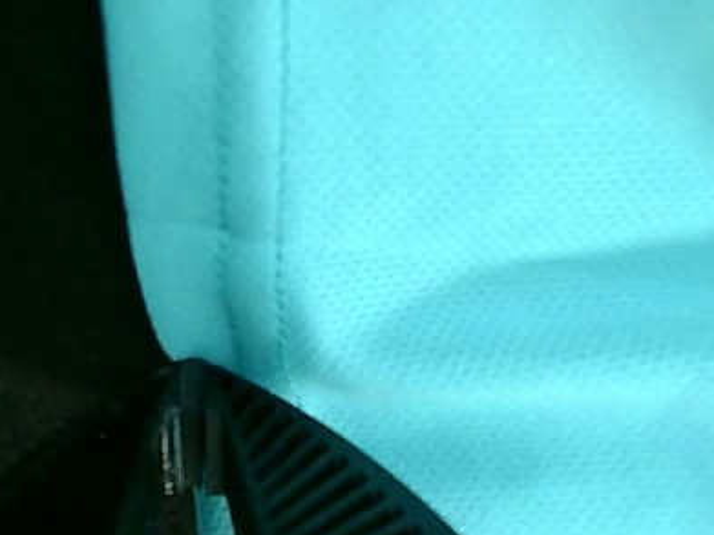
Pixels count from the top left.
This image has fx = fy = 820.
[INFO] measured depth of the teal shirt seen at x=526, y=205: 5.5 in
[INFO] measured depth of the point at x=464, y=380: 5.7 in
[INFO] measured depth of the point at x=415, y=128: 5.3 in
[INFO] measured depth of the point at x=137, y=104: 5.0 in
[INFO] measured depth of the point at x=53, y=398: 5.5 in
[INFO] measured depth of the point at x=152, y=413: 4.5 in
